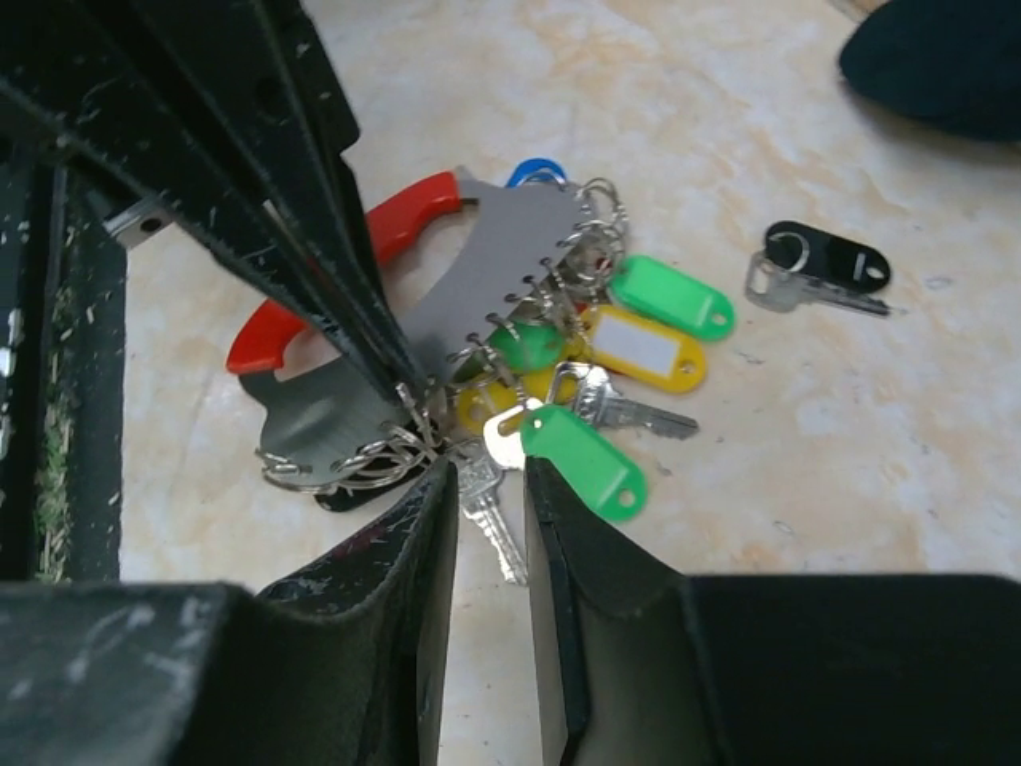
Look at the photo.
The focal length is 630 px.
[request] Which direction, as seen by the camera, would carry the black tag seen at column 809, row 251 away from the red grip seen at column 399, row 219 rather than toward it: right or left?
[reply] right
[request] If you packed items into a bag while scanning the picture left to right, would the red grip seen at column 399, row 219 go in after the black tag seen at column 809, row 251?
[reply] no
